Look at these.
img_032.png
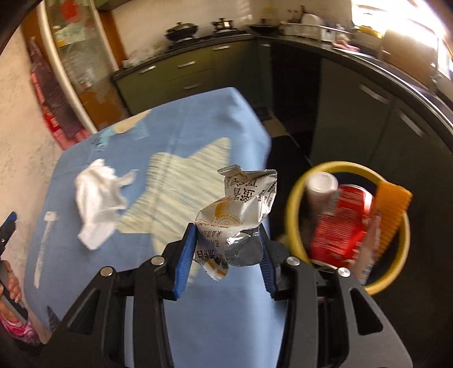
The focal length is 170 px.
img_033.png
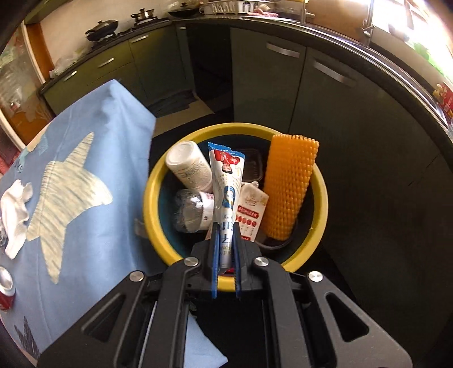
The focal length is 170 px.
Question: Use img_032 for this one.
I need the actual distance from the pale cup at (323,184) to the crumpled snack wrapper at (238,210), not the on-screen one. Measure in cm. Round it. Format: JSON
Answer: {"value_cm": 18}

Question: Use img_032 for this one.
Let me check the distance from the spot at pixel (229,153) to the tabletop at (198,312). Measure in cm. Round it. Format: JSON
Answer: {"value_cm": 22}

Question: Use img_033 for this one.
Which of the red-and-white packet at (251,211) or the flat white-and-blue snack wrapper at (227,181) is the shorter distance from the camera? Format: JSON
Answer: {"value": "flat white-and-blue snack wrapper"}

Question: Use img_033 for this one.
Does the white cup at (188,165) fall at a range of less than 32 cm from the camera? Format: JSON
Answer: {"value": true}

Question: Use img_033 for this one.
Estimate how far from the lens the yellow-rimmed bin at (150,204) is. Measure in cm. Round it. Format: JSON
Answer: {"value_cm": 20}

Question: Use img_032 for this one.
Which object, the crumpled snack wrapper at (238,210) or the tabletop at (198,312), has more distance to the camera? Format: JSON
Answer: {"value": "tabletop"}

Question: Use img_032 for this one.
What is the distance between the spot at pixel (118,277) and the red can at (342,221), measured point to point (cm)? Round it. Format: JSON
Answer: {"value_cm": 23}

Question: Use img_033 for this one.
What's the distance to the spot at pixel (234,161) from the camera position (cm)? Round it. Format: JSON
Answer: {"value_cm": 14}

